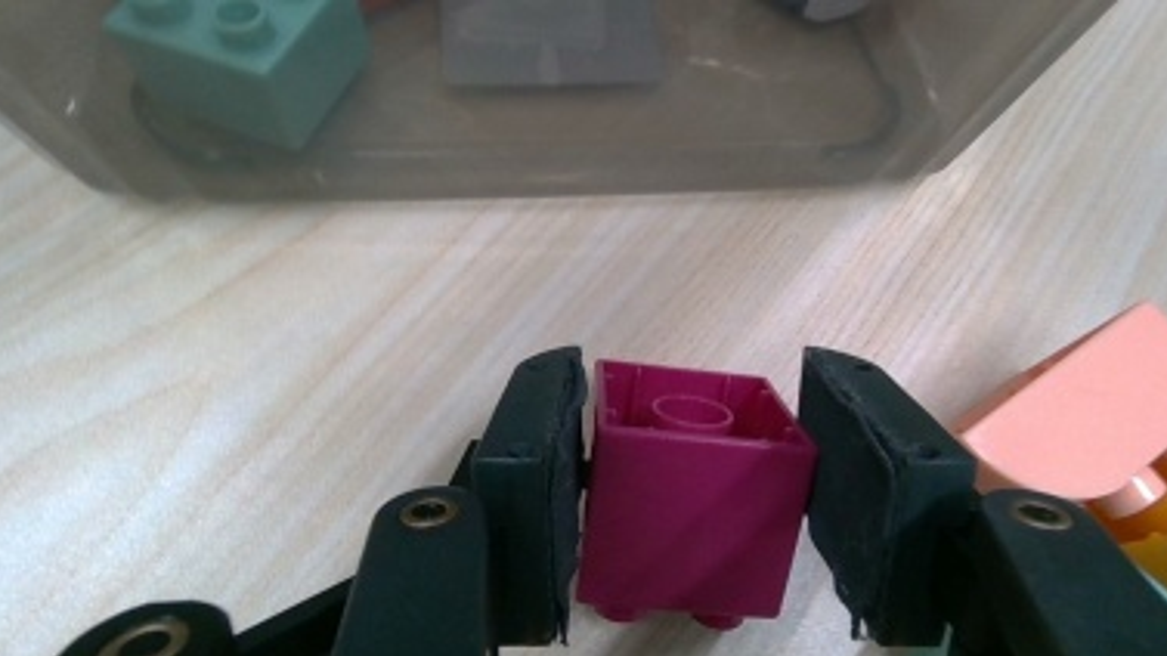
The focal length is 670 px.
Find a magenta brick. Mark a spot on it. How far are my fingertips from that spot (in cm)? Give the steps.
Where the fingertips would meet: pixel (691, 416), depth: about 11.4 cm
Magenta brick: pixel (685, 505), depth: about 8.5 cm
Forward = object depth - fingertip depth = 8.5 - 11.4 = -2.9 cm
Right of the fingertips: about -0.3 cm
Down from the fingertips: about 0.9 cm
Distance = sqrt(forward^2 + right^2 + down^2) = sqrt((-2.9)^2 + (-0.3)^2 + 0.9^2) = 3.1 cm
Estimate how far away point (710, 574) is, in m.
0.088
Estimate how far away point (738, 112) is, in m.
0.158
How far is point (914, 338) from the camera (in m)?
0.142
